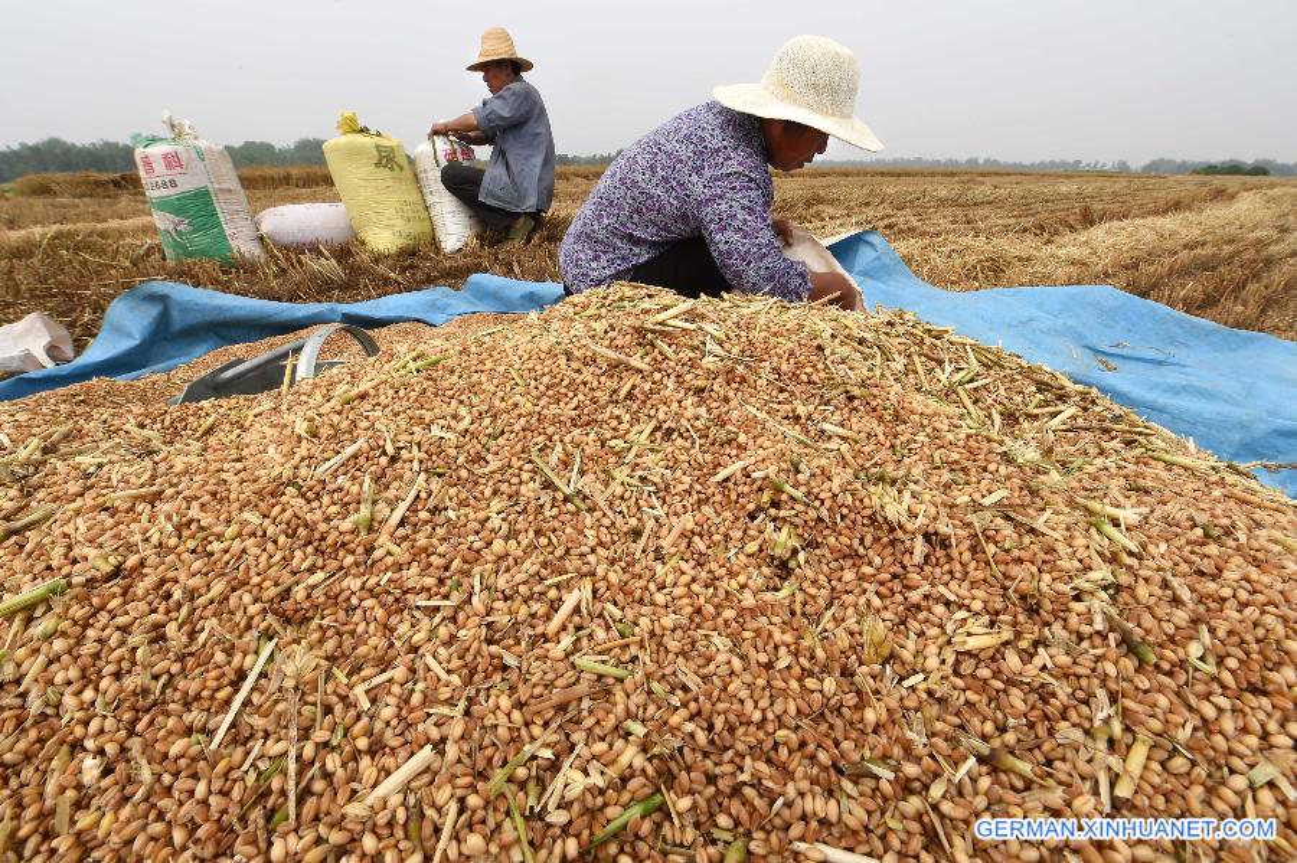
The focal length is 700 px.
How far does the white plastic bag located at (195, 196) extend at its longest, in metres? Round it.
approx. 0.62 metres
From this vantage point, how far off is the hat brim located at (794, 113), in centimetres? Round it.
approx. 153 centimetres
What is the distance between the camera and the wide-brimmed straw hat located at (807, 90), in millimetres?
approx. 1542 millimetres
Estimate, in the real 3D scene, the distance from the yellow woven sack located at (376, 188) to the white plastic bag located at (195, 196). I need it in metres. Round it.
approx. 0.66 metres
